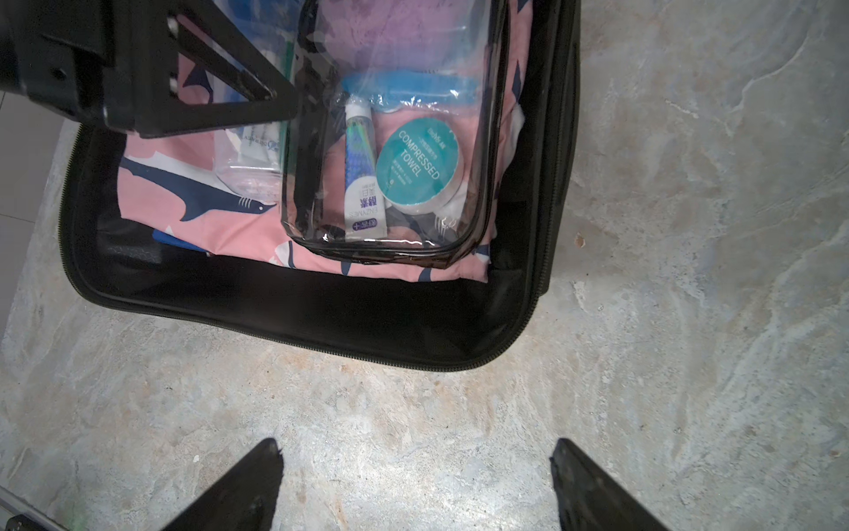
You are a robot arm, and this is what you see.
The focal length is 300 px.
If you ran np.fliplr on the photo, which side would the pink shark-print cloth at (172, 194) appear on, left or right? Right.
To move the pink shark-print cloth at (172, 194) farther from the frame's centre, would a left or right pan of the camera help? Right.
